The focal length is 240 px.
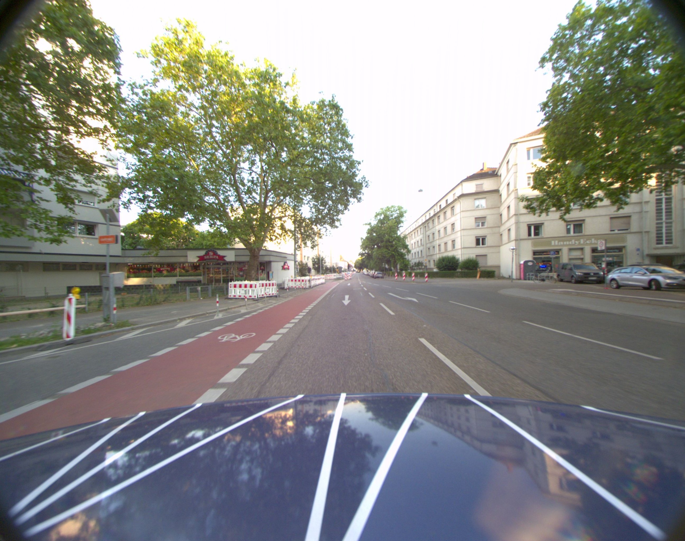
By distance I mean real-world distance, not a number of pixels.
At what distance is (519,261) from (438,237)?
23.3m

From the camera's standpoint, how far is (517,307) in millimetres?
10125

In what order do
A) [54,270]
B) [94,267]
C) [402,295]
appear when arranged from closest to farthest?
[402,295]
[54,270]
[94,267]

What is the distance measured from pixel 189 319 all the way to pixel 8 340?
14.1ft

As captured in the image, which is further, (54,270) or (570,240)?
(570,240)

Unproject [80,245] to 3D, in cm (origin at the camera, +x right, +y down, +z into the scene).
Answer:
(-2277, -240, 2082)

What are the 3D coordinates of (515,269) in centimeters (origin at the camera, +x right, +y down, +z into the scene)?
(2102, -47, 2948)

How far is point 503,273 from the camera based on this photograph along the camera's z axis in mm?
35720

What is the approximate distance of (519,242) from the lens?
28732 mm

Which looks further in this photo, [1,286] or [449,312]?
[1,286]

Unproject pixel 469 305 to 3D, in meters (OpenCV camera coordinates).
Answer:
(5.63, 1.44, 10.79)

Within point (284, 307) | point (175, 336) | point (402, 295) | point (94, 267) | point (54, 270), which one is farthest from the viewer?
point (94, 267)

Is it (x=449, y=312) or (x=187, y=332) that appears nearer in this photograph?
(x=187, y=332)

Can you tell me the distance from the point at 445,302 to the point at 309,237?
75.4ft

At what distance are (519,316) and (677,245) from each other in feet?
103

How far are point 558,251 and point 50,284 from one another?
50.4 metres

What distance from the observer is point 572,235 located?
2672cm

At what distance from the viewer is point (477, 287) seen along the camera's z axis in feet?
63.2

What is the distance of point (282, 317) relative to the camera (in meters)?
9.37

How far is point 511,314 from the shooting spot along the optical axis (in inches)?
343

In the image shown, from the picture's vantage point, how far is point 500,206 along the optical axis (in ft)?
121

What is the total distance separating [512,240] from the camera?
30.4 metres

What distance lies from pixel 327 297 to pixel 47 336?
12037 mm
